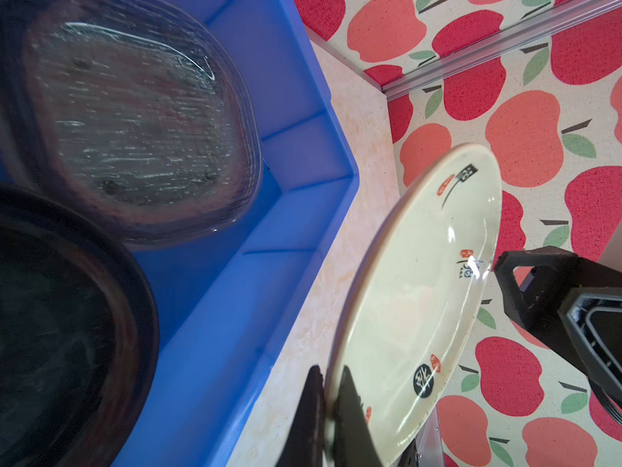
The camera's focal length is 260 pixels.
Looking at this photo, what's the depth of the point at column 81, row 139? Use cm. Just the number.
15.4
I'd like the distance from the camera to the point at column 487, row 216. Use cm. Just the number.
15.0
which one is more distant the point at column 266, row 328 or the point at column 375, row 143
point at column 375, row 143
Along the viewing direction, how far away is the point at column 361, row 95? Use cm. Just the number.
51.3
From where this photo was taken, how far away is the point at column 35, row 79? Use cm. Just the number.
13.7
What distance is there between the point at column 361, row 95 and the point at column 35, row 79? Use cm. Just the number.
48.3
How far does the point at column 72, row 237 lie from the point of view of this shot? Use cm. Just the number.
12.8
